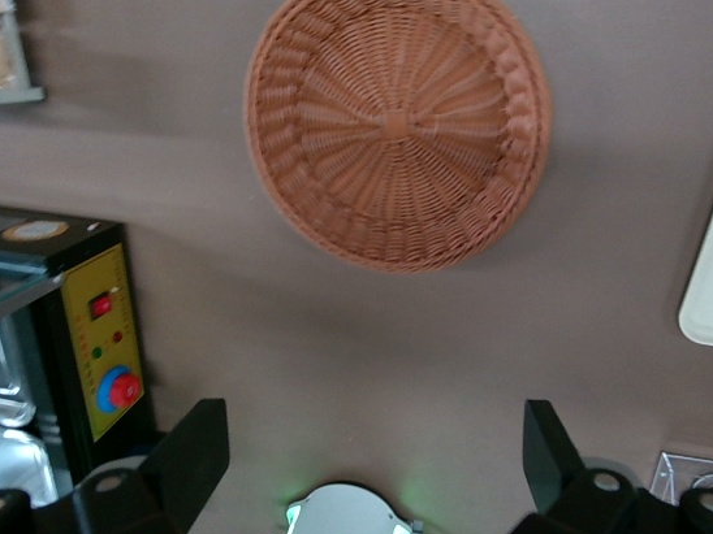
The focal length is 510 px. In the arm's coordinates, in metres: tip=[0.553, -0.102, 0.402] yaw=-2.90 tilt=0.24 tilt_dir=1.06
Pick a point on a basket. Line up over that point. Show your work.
Basket: at (397, 111)
Spot straight below the gripper: (465, 171)
Offset right in the image ≈ -0.069 m
Offset up in the image ≈ 0.061 m
Image right, in the arm's axes = (cos(yaw), sin(yaw)) = (cos(-2.90), sin(-2.90)) = (-0.971, -0.239)
Image up, in the arm's axes = (-sin(yaw), cos(yaw)) = (0.239, -0.971)
Move = offset right · image right + offset up · image up = -0.069 · (-0.971, -0.239) + 0.061 · (0.239, -0.971) = (0.082, -0.043) m
Target = tip + move = (0.553, -0.102) + (0.082, -0.043) = (0.635, -0.145) m
Distance to move = √(0.082² + (-0.043)²) = 0.093 m
Lined up already (within 0.02 m)? 0.093 ≥ 0.02, so no
